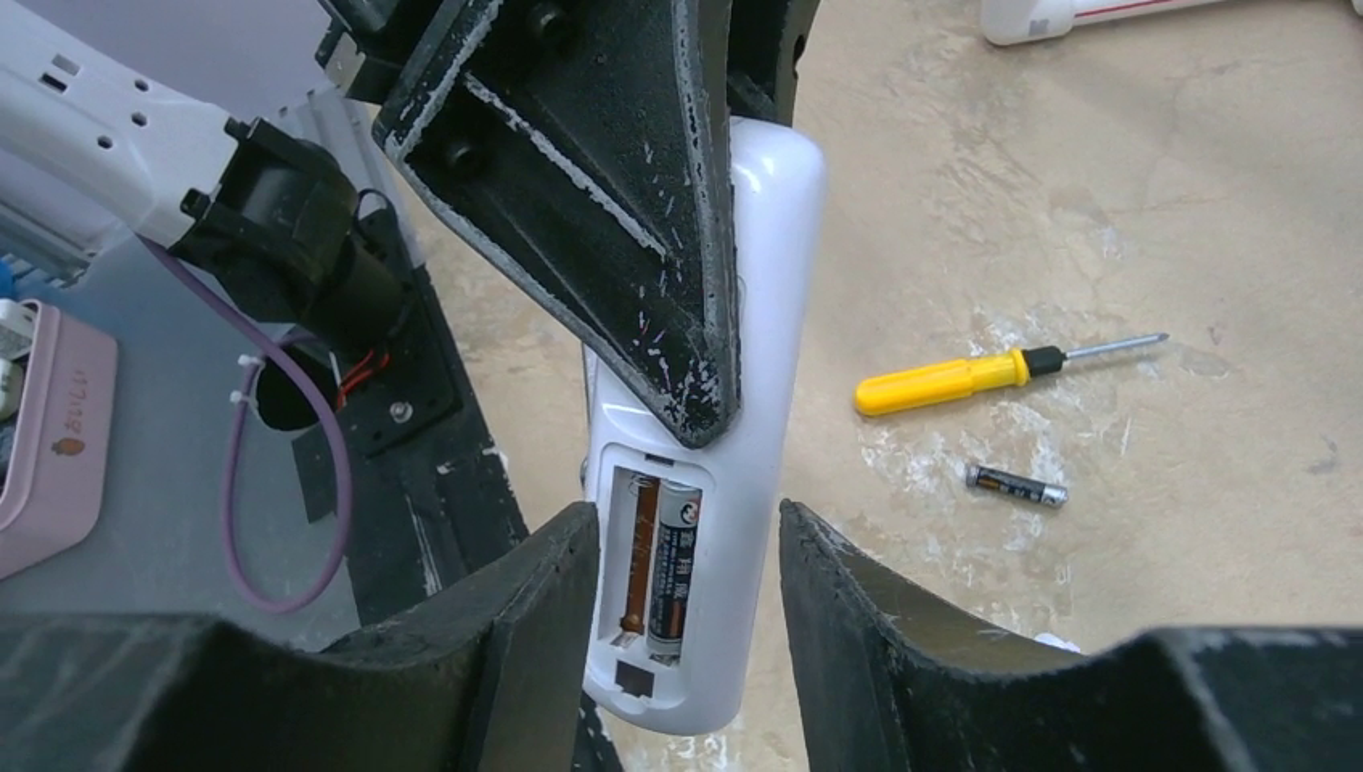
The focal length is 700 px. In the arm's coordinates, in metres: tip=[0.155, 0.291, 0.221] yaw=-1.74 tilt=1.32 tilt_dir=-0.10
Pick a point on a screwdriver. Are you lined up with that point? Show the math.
Screwdriver: pixel (963, 378)
Where the gripper would land if lowered straight down: (687, 521)
Gap right in the picture ~ 0.086 m
Gap up in the picture ~ 0.118 m
Picture right, in the arm's axes = (cos(yaw), sin(yaw)) = (cos(-1.74), sin(-1.74)) = (-0.168, -0.986)
Picture up, in the arm's axes = (-sin(yaw), cos(yaw)) = (0.986, -0.168)
Move = gap right * picture right + gap up * picture up = 0.086 * (-0.168, -0.986) + 0.118 * (0.986, -0.168) = (0.102, -0.105) m
Target = tip + move = (0.155, 0.291) + (0.102, -0.105) = (0.257, 0.186) m
Distance to move = sqrt(0.102**2 + (-0.105)**2) = 0.146 m
Lined up (within 0.02 m)? 0.146 >= 0.02, so no
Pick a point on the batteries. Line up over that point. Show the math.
Batteries: pixel (663, 555)
Where the gripper would land if lowered straight down: (687, 521)
Gap right in the picture ~ -0.007 m
Gap up in the picture ~ -0.005 m
Picture right, in the arm's axes = (cos(yaw), sin(yaw)) = (cos(-1.74), sin(-1.74)) = (-0.168, -0.986)
Picture up, in the arm's axes = (-sin(yaw), cos(yaw)) = (0.986, -0.168)
Move = gap right * picture right + gap up * picture up = -0.007 * (-0.168, -0.986) + (-0.005) * (0.986, -0.168) = (-0.004, 0.008) m
Target = tip + move = (0.155, 0.291) + (-0.004, 0.008) = (0.151, 0.299) m
Distance to move = sqrt((-0.004)**2 + 0.008**2) = 0.009 m
Lined up before the move (within 0.02 m)? 0.009 < 0.02, so yes
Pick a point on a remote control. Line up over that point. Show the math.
Remote control: pixel (777, 353)
Where the gripper would land if lowered straight down: (687, 521)
Gap right in the picture ~ 0.025 m
Gap up in the picture ~ 0.026 m
Picture right, in the arm's axes = (cos(yaw), sin(yaw)) = (cos(-1.74), sin(-1.74)) = (-0.168, -0.986)
Picture up, in the arm's axes = (-sin(yaw), cos(yaw)) = (0.986, -0.168)
Move = gap right * picture right + gap up * picture up = 0.025 * (-0.168, -0.986) + 0.026 * (0.986, -0.168) = (0.021, -0.029) m
Target = tip + move = (0.155, 0.291) + (0.021, -0.029) = (0.176, 0.262) m
Distance to move = sqrt(0.021**2 + (-0.029)**2) = 0.036 m
Lined up before the move (within 0.02 m)? 0.036 >= 0.02, so no
